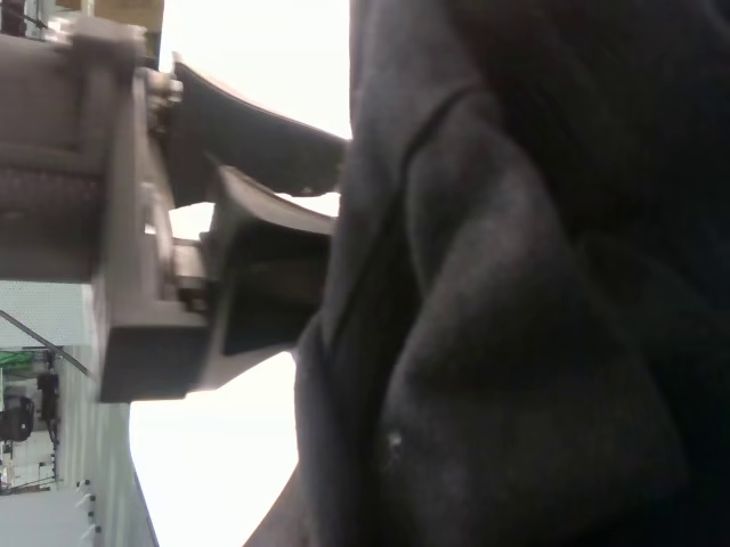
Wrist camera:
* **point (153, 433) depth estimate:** 0.55 m
